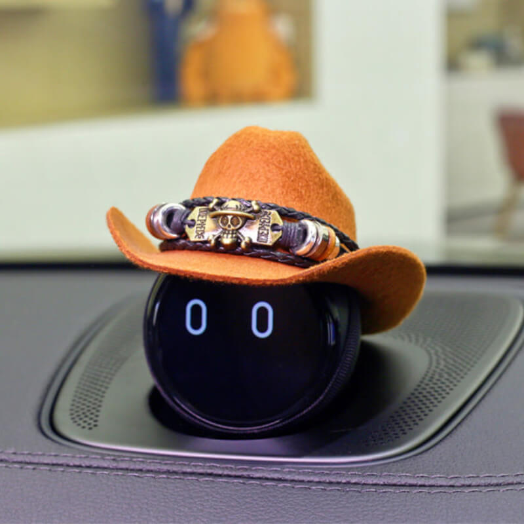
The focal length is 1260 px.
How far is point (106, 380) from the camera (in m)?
0.541
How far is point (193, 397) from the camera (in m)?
0.480
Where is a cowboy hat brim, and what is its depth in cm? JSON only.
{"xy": [355, 270], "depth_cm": 45.7}
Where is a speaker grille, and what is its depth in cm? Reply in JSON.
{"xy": [360, 418], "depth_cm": 49.0}
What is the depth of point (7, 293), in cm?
64.5
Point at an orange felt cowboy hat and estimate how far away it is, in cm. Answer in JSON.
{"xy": [238, 219], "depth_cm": 45.4}
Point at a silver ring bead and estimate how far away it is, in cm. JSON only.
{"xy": [307, 239], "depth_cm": 44.8}
